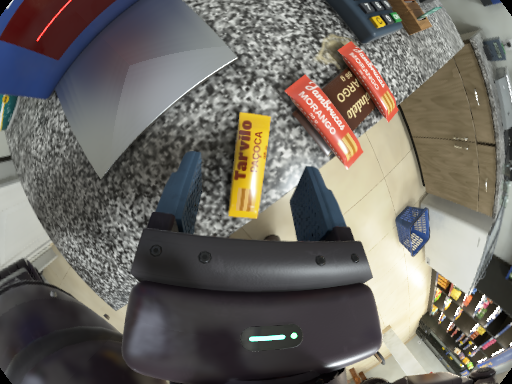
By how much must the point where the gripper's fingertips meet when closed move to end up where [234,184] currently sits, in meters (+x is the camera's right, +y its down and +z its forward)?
(-0.021, 0.000, 0.080)

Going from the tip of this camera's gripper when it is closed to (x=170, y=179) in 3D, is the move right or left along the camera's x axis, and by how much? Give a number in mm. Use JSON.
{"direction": "left", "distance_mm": 41}

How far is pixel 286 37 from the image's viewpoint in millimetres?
186

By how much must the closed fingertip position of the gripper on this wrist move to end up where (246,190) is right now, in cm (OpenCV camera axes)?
(-0.7, 0.7, 8.4)

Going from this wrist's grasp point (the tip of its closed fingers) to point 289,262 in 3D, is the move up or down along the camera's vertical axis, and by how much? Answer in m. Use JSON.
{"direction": "down", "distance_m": 0.034}

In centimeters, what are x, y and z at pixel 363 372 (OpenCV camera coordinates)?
(284.4, 477.6, 267.4)

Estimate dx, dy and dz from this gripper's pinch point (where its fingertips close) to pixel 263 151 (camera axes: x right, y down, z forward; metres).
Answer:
(0.012, -0.036, 0.075)

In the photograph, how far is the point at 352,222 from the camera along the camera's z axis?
1304 millimetres

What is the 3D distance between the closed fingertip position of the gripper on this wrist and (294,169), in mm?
115

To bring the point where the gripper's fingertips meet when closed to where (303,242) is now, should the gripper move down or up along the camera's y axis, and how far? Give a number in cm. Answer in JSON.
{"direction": "down", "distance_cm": 2.9}

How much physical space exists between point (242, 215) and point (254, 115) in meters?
0.121

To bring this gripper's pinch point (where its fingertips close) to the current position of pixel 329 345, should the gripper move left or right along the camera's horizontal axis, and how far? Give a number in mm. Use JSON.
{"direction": "right", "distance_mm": 27}

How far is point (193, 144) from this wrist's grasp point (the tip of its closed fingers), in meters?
0.116

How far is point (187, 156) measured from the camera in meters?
0.106

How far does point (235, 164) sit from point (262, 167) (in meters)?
0.031

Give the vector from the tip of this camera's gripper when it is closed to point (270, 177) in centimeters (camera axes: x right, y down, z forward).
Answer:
(2.2, -0.9, 10.0)

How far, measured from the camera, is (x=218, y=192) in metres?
0.227

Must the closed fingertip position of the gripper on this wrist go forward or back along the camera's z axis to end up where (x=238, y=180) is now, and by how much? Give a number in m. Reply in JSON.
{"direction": "forward", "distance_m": 0.080}

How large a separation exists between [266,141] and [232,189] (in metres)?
0.067

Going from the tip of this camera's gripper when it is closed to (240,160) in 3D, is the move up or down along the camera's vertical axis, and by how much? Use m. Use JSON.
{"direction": "up", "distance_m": 0.026}
